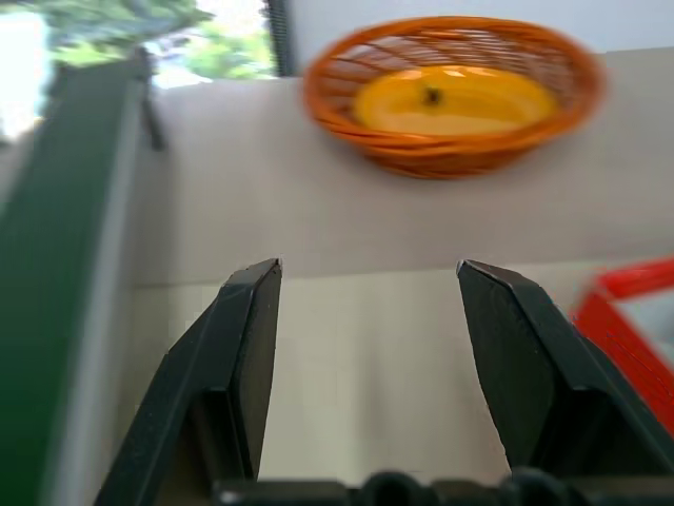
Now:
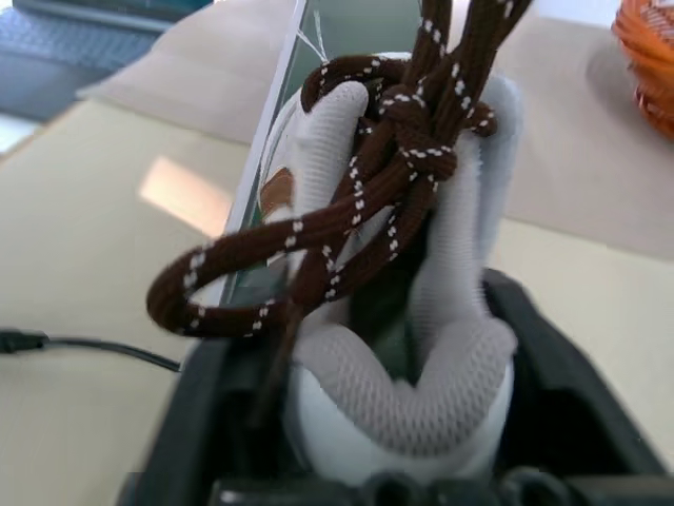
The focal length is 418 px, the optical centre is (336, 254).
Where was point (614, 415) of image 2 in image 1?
on the gripper
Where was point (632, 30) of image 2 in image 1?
[316, 97]
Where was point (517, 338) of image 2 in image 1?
on the gripper
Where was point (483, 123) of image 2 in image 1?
out of view
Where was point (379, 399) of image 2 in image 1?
out of view
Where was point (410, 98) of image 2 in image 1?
out of view
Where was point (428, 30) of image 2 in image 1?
out of view
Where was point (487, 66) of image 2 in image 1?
moved
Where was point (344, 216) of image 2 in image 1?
moved
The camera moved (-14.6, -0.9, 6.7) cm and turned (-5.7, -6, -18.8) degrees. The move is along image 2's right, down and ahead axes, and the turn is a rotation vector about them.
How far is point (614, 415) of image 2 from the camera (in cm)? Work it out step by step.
In image 1: it moves with the camera, so can't triangulate
Depth by eye ≈ 5.9 cm
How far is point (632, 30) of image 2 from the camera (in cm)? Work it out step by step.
In image 1: (316, 97)
Lens distortion: small
Corrected for the turn = (316, 97) rotated by (5.7, 6, 18.8) degrees = (421, 56)
Parallax in x = 421 - 632 = -211 px
Pixels from centre = 421 - 336 = 85 px
Depth = (focal length × move right - pixels from centre × move ahead) / parallax = (418 × (-14.6) - 85 × 6.7) / (-211) = (-6102.8 - 569.5) / (-211) = -6672.3 / (-211) = 31.6 cm
